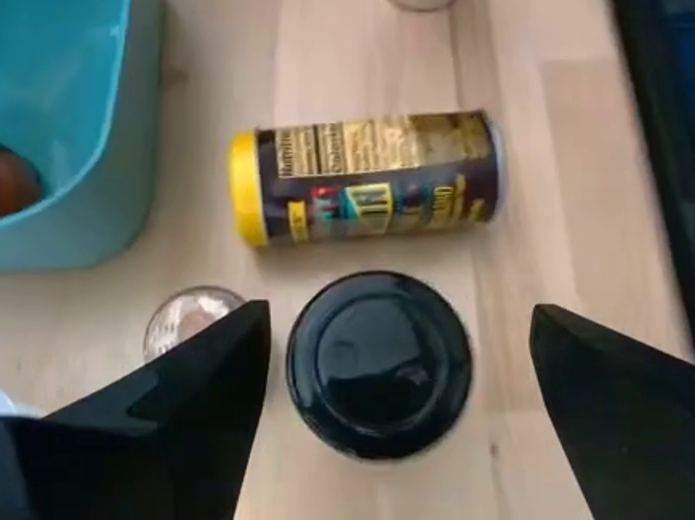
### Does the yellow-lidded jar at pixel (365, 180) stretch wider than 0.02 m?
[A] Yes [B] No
A

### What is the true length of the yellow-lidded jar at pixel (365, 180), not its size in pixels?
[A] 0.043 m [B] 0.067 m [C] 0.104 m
C

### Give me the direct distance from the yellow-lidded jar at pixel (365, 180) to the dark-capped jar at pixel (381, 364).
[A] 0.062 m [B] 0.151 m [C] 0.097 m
C

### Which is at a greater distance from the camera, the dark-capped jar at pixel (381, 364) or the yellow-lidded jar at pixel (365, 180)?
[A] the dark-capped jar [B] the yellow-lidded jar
B

